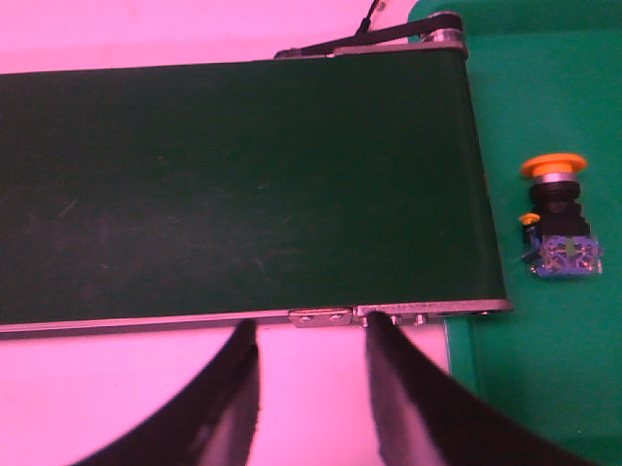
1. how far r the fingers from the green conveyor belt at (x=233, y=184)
It's 0.161 m.
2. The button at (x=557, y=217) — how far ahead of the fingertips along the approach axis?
I'd say 0.177 m.
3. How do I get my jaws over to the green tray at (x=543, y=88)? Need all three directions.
I'd say 0.167 m right, 0.038 m up and 0.268 m forward.
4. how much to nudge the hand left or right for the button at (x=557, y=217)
Looks like 0.146 m right.
